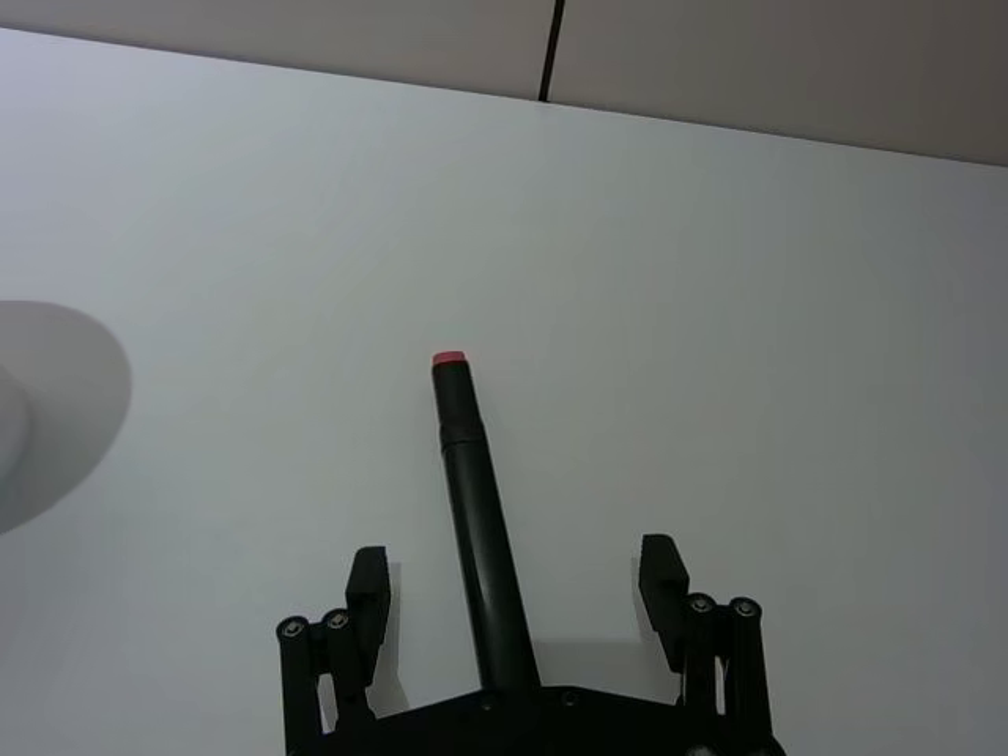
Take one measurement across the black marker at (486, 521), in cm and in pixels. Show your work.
Physical size ~ 1.5 cm
Opposite edges: (455, 529), (503, 518)
Size in the image = sqrt((503 - 455)**2 + (529 - 518)**2) = 49 px
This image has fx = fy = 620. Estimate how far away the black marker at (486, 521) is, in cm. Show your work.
Depth = focal length * physical size / size in the image = 620 * 1.5 / 49 = 19.0 cm
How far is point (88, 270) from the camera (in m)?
0.25
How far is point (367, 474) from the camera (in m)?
0.22
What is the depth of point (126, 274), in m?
0.25
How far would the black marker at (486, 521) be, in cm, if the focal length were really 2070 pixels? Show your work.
Depth = focal length * physical size / size in the image = 2070 * 1.5 / 49 = 63.4 cm
